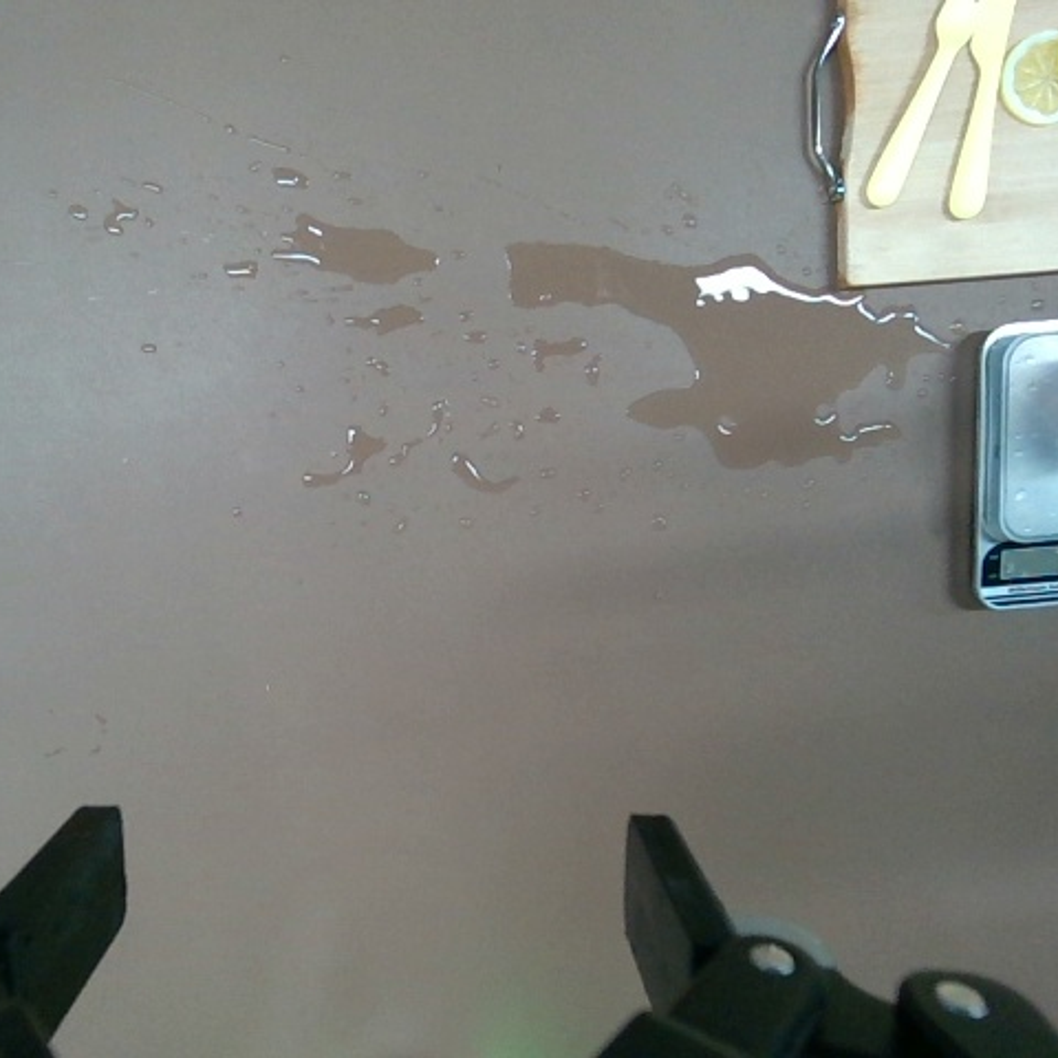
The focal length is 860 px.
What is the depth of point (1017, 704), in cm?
65.2
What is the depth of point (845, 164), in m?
0.571
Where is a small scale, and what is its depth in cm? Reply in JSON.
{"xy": [1052, 395], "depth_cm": 57.3}
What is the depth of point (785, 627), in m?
0.638
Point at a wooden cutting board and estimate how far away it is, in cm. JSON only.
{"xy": [1056, 197], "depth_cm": 57.2}
